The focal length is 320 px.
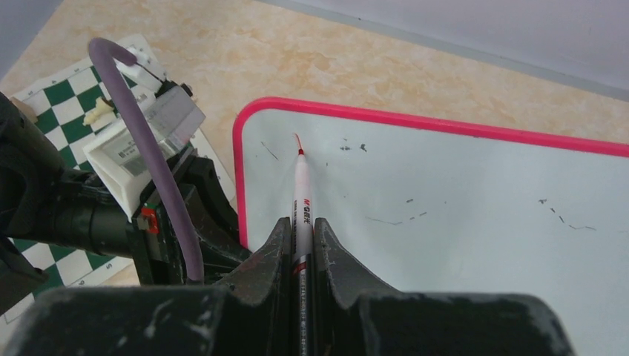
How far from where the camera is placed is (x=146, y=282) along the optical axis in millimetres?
219

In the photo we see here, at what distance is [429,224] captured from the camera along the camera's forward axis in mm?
201

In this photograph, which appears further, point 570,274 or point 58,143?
point 58,143

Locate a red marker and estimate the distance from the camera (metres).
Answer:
(300,189), 0.152 metres

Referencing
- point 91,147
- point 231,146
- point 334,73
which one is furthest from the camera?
point 334,73

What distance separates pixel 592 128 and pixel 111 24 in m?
0.746

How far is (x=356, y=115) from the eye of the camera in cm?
17.3

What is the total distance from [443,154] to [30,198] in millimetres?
256

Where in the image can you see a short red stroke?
[297,139]

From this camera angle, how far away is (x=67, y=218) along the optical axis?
0.211 m

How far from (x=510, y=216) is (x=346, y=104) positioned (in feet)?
1.024

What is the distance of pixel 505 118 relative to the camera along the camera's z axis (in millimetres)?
448

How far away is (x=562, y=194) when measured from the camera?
6.95 inches

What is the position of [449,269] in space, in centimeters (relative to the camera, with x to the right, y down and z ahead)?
(9.0, 6.0, 21.4)

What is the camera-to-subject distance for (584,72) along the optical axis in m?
0.468

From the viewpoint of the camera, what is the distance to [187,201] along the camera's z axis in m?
0.197

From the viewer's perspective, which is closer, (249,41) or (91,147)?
(91,147)

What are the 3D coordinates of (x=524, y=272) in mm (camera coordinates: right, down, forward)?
(135, 59, 204)

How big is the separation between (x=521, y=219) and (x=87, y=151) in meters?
0.241
